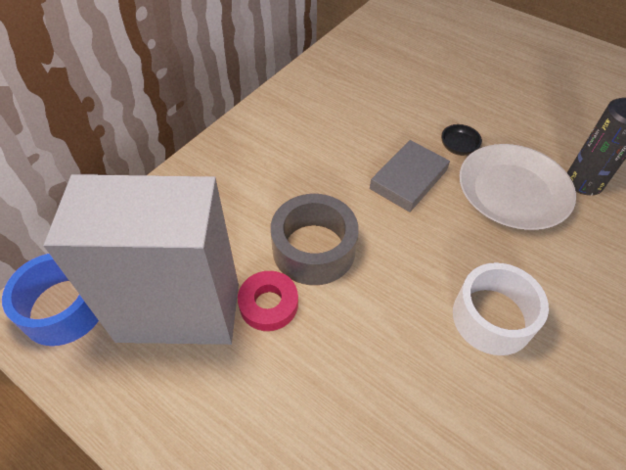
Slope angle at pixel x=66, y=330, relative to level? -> About 90 deg.
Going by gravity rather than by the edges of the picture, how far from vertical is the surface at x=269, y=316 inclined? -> About 90 deg.
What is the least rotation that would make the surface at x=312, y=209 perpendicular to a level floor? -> About 0 deg.
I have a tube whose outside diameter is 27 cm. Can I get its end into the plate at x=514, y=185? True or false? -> False.
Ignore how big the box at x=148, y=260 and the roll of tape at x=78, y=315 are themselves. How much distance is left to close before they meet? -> About 2 cm.
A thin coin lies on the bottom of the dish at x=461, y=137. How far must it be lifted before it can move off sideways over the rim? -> About 1 cm.
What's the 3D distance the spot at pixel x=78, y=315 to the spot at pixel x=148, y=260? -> About 18 cm.
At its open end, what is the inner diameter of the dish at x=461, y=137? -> About 5 cm.
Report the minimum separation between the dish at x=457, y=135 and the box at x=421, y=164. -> About 3 cm.
